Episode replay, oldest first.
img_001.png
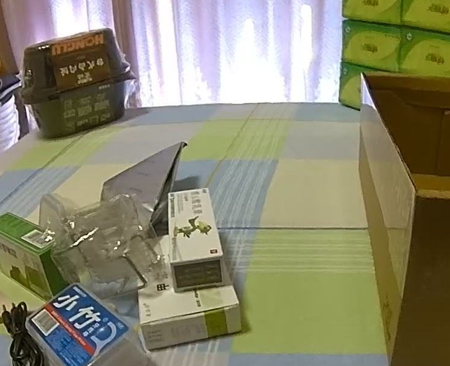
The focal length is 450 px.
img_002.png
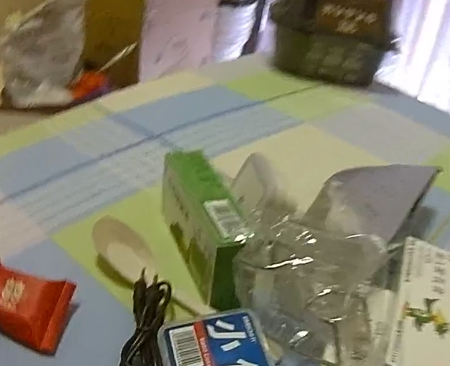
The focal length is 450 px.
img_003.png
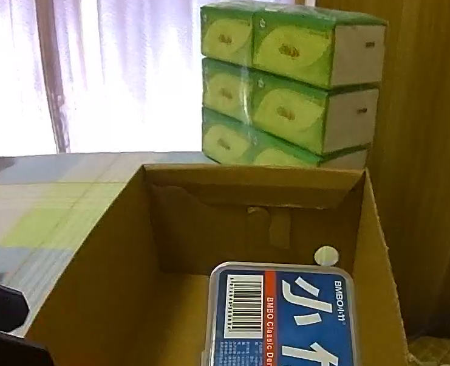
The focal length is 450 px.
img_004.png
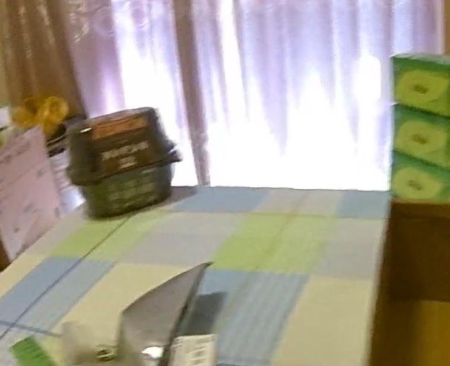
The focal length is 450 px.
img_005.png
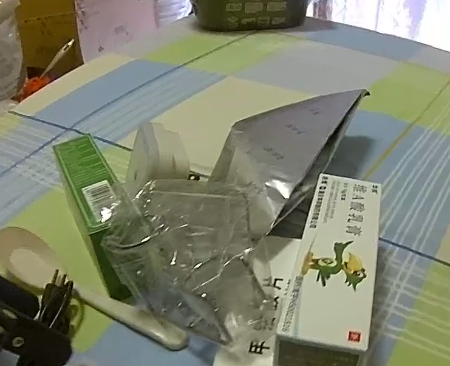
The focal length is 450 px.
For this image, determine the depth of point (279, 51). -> 592 mm
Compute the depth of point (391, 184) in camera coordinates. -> 346 mm
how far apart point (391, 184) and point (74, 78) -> 419 mm
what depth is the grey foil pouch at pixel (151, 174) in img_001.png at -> 469 mm
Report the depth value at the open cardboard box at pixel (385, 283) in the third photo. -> 271 mm
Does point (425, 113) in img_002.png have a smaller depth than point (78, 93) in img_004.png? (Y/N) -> Y
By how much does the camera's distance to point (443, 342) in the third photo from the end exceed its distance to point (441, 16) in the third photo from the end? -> 149 mm
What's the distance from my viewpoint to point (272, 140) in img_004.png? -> 1737 mm
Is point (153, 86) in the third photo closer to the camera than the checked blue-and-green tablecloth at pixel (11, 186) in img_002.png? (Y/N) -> N
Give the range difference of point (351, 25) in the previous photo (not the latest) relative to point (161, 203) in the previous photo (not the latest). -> 618 mm
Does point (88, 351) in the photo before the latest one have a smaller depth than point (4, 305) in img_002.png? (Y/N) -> N
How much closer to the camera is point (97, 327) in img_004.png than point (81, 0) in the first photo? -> 1072 mm
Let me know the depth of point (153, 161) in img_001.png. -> 494 mm
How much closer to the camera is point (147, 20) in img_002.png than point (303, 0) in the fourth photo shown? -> 305 mm
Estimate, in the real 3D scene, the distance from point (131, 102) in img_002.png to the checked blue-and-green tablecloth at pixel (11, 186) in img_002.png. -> 215 mm
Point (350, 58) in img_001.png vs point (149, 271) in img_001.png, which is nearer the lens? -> Point (149, 271) in img_001.png
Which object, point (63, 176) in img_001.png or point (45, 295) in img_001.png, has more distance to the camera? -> Point (63, 176) in img_001.png
